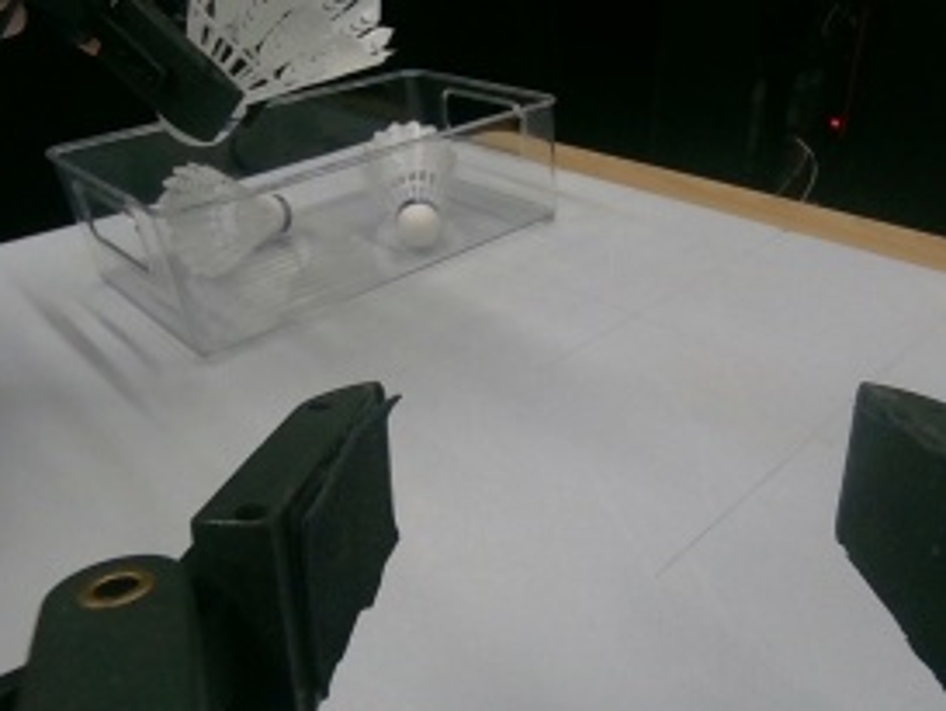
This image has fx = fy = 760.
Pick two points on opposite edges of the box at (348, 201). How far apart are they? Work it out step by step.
Actual size ≈ 27.2 cm
Edge pixels: (94, 258), (554, 155)
Apparent size = √((554 - 94)² + (258 - 155)²) = 471 px
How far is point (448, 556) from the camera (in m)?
0.26
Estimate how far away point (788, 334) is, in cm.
36.7
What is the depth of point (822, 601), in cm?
23.4
